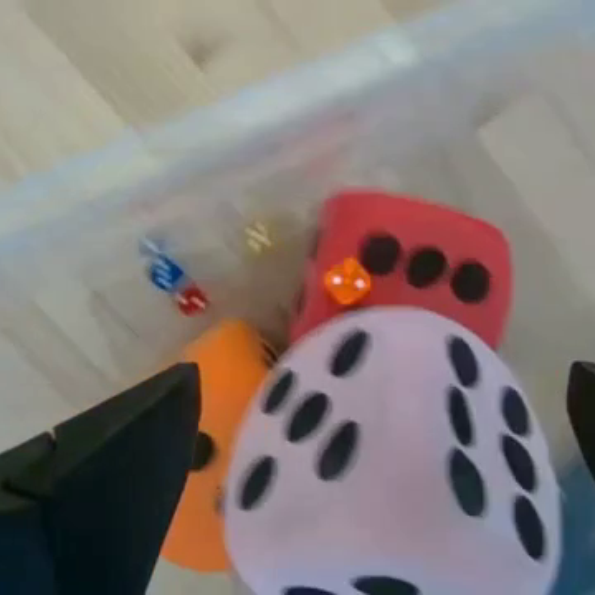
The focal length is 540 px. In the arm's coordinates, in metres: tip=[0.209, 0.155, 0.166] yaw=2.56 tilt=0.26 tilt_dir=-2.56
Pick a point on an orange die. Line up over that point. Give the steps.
Orange die: at (349, 283)
Going straight down, the gripper lands at: (353, 325)
Gap right in the picture ≈ 0.002 m
Gap up in the picture ≈ 0.010 m
Picture right, in the arm's axes = (cos(yaw), sin(yaw)) = (cos(2.56), sin(2.56)) = (-0.836, 0.549)
Picture up, in the arm's axes = (-sin(yaw), cos(yaw)) = (-0.549, -0.836)
Move = gap right × picture right + gap up × picture up = 0.002 × (-0.836, 0.549) + 0.010 × (-0.549, -0.836) = (-0.007, -0.007) m
Target = tip + move = (0.209, 0.155) + (-0.007, -0.007) = (0.202, 0.148) m
Distance to move = √((-0.007)² + (-0.007)²) = 0.010 m
Lined up before the move (within 0.02 m)? 0.010 < 0.02, so yes
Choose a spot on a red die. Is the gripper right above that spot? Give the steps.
Red die: at (430, 250)
Going straight down, the gripper lands at: (353, 325)
Gap right in the picture ≈ 0.033 m
Gap up in the picture ≈ 0.022 m
Picture right, in the arm's axes = (cos(yaw), sin(yaw)) = (cos(2.56), sin(2.56)) = (-0.836, 0.549)
Picture up, in the arm's axes = (-sin(yaw), cos(yaw)) = (-0.549, -0.836)
Move = gap right × picture right + gap up × picture up = 0.033 × (-0.836, 0.549) + 0.022 × (-0.549, -0.836) = (-0.040, 0.000) m
Target = tip + move = (0.209, 0.155) + (-0.040, 0.000) = (0.169, 0.155) m
Distance to move = √((-0.040)² + 0.000²) = 0.040 m
Lined up (within 0.02 m)? 0.040 ≥ 0.02, so no
